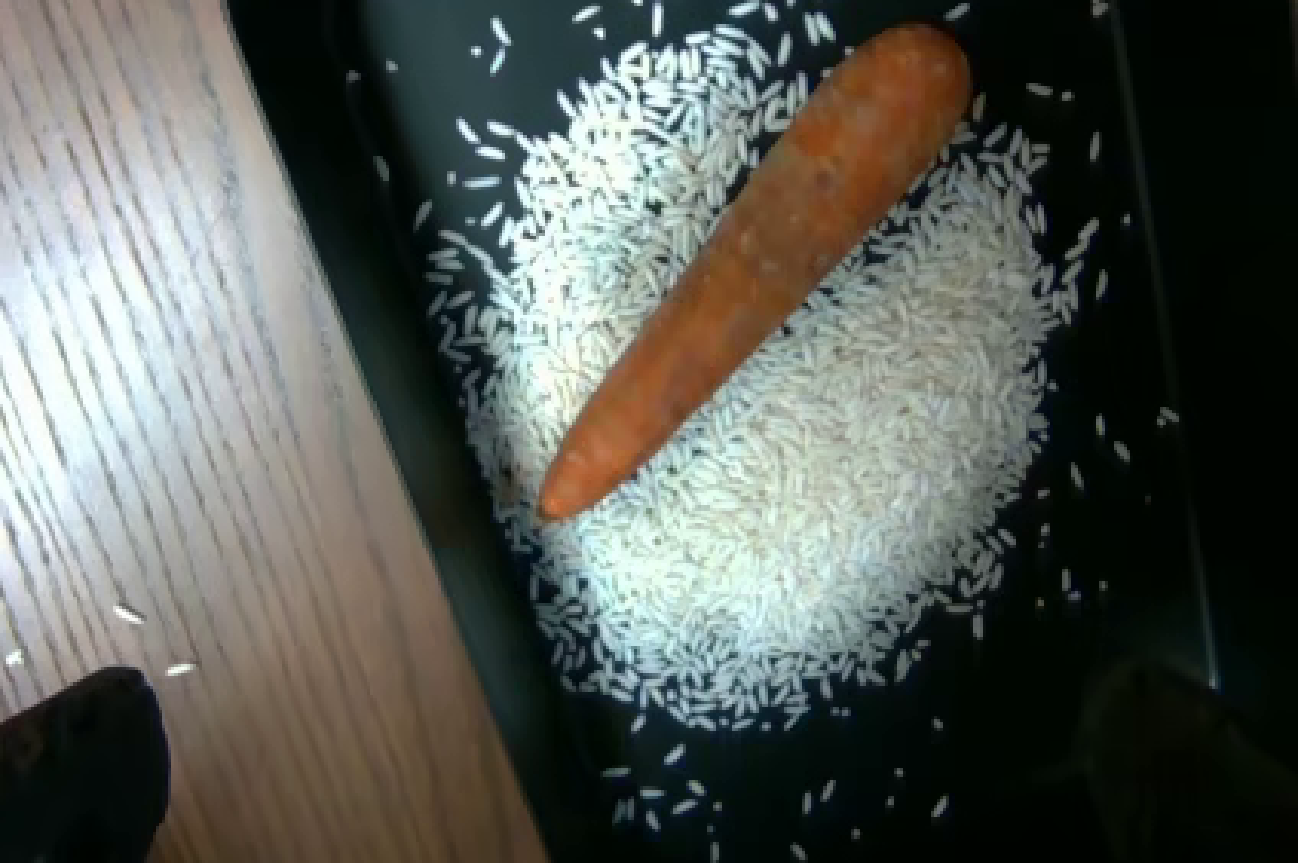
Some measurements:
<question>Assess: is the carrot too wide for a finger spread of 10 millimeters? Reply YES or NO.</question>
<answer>YES</answer>
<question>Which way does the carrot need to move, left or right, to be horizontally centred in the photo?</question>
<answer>left</answer>
